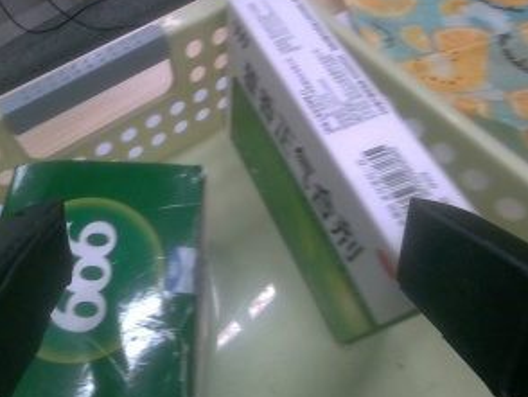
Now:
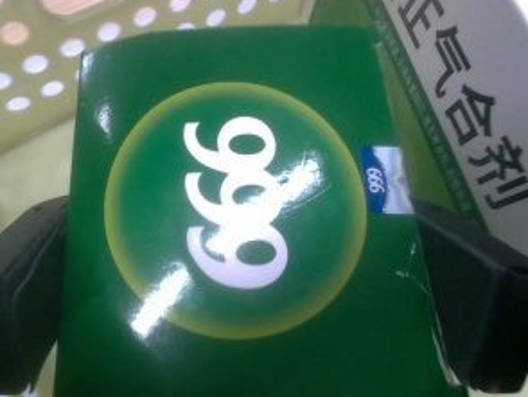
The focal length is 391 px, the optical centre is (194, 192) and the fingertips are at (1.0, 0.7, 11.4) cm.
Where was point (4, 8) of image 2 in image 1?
[0, 162]
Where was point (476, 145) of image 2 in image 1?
[331, 220]
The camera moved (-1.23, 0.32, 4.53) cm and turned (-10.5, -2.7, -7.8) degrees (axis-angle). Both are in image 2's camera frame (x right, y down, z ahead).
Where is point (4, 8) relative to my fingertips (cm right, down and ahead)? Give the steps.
Same point in image 1: (0, 162)
Lens distortion: small
Corrected for the turn = (0, 162) rotated by (10.5, 2.7, 7.8) degrees = (27, 64)
Shift in y = 64 - 8 = 56 px
Pixels from centre = 64 - 192 = -128 px
Depth = (focal length * move down - pixels from centre * move ahead) / shift = (391 * 0.32 - (-128) * 4.53) / 56 = (125.12 - (-579.84)) / 56 = 704.96 / 56 = 12.6 cm
Right of the camera = (x - centre x) * depth / focal length = (4 - 194) * 12.6 / 391 = -6.1 cm
Down from the camera = (y - centre y) * depth / focal length = (8 - 192) * 12.6 / 391 = -5.9 cm
From the fingertips = (right, down, depth) - fingertips = (-6.1, -5.9, 12.6) - (1.0, 0.7, 11.4) = (-7.1, -6.6, 1.2) cm
Between the fingers? no
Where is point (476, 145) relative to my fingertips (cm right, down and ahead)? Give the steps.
Same point in image 1: (331, 220)
Lens distortion: small
Corrected for the turn = (331, 220) rotated by (10.5, 2.7, 7.8) degrees = (352, 168)
Shift in x = 352 - 476 = -124 px
Pixels from centre = 352 - 194 = 158 px
Depth = (focal length * move right - pixels from centre * move ahead) / shift = (391 * (-1.23) - 158 * 4.53) / (-124) = (-480.93 - 715.74) / (-124) = -1196.67 / (-124) = 9.7 cm
Right of the camera = (x - centre x) * depth / focal length = (476 - 194) * 9.7 / 391 = 7.0 cm
Down from the camera = (y - centre y) * depth / focal length = (145 - 192) * 9.7 / 391 = -1.2 cm
From the fingertips = (right, down, depth) - fingertips = (7.0, -1.2, 9.7) - (1.0, 0.7, 11.4) = (6.0, -1.9, -1.7) cm
Between the fingers? no
